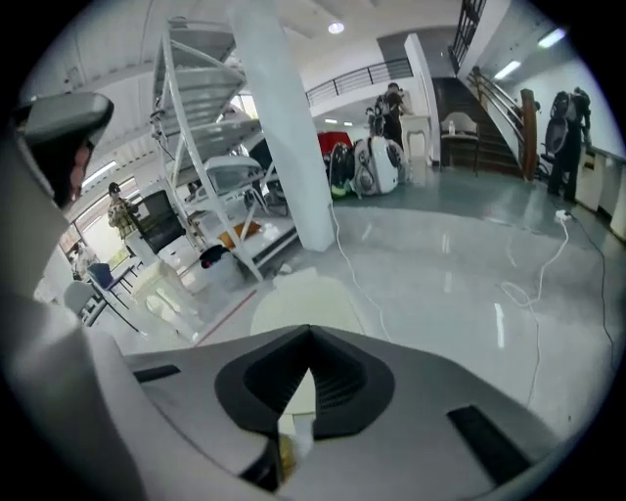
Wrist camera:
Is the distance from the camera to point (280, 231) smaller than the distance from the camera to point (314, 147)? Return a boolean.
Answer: False
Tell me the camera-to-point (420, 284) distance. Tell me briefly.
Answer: The depth is 59.9 centimetres.
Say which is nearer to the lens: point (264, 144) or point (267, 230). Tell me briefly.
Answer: The nearer one is point (267, 230).
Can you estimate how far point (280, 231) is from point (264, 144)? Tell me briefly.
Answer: That's roughly 114.1 centimetres.
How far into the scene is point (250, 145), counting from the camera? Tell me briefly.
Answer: Point (250, 145) sits about 142.9 centimetres away.
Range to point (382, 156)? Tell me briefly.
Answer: It's 79.3 centimetres away.
